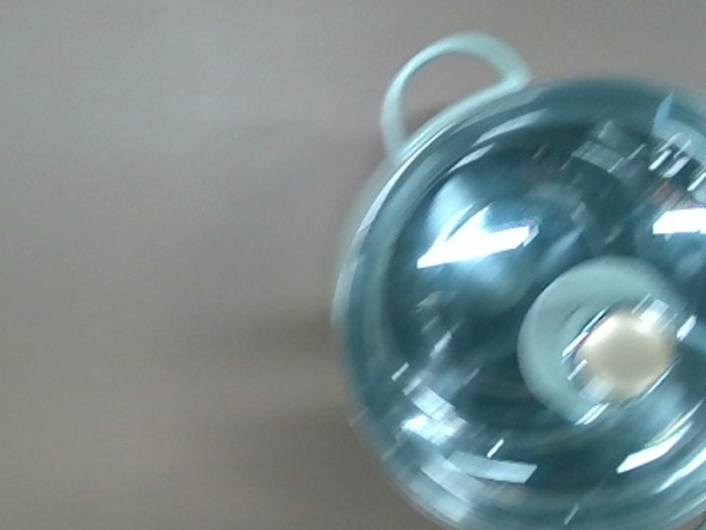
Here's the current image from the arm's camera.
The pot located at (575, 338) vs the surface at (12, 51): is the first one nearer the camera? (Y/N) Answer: Y
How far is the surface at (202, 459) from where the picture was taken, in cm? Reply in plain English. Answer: 47.5 cm from the camera.
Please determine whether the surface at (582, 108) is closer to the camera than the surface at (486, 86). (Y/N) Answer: Y
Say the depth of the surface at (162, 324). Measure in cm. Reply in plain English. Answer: The depth is 46.1 cm.
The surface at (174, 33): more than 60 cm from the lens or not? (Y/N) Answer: N
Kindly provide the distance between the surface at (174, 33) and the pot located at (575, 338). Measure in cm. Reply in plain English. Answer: 31.7 cm
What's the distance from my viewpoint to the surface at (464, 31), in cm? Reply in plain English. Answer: I'd say 44.5 cm.
